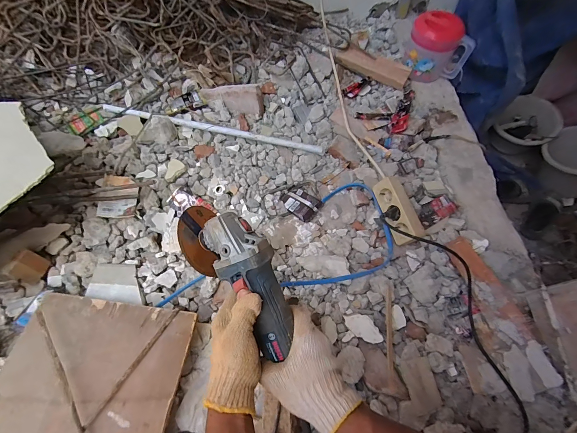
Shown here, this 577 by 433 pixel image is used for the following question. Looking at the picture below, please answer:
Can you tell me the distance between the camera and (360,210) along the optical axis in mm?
744

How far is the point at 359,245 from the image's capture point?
2.257 ft

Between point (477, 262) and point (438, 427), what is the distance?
338 mm

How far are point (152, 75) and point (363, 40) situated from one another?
0.74 m

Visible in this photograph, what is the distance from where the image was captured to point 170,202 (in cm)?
70.7

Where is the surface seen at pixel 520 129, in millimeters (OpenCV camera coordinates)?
(1097, -412, 1382)

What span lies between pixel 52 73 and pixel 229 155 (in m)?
0.60

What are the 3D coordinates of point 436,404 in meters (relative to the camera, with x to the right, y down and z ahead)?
(0.267, 0.340, 0.530)

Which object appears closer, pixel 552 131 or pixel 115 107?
pixel 115 107

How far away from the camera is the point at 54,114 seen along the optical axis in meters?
0.82

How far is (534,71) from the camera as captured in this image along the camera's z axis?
1.50 meters

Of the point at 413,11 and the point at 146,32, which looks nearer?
the point at 146,32

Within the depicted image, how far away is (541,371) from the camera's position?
53.7 cm

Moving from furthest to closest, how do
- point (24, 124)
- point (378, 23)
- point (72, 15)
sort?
point (378, 23) > point (72, 15) > point (24, 124)

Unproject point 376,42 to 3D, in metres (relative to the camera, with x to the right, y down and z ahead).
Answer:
(0.316, -0.627, 1.059)

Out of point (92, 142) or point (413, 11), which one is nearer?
point (92, 142)

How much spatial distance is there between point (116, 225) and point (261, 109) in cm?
51.0

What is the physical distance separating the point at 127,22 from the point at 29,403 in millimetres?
981

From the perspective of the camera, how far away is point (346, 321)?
595 mm

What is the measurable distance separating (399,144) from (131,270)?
2.490ft

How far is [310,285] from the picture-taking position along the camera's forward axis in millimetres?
638

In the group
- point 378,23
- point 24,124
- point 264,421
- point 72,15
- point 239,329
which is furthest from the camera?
point 378,23

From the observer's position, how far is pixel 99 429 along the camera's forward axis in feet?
1.50
